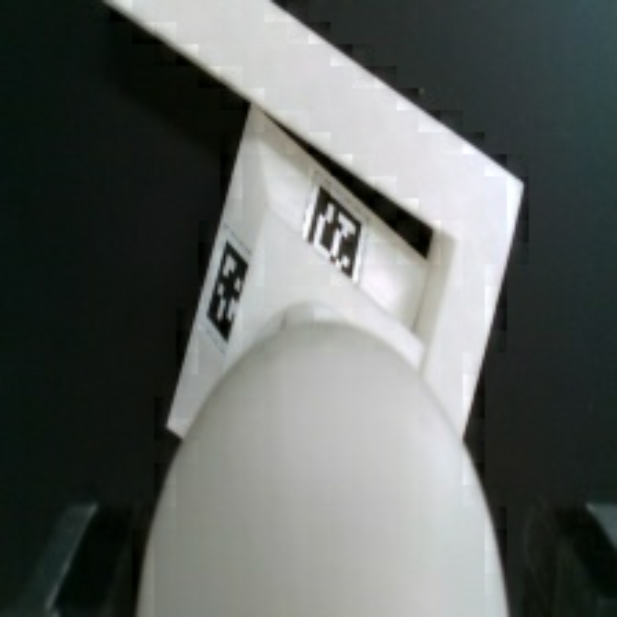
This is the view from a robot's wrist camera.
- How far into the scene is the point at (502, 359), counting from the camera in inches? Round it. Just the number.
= 8
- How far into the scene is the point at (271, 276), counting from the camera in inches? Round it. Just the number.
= 5
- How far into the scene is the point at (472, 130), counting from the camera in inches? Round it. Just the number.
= 8
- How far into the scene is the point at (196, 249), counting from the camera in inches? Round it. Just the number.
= 8
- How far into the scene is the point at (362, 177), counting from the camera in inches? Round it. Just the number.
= 7
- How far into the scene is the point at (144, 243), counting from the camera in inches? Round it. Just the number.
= 8
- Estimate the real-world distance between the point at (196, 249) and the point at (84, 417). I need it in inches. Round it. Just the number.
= 3
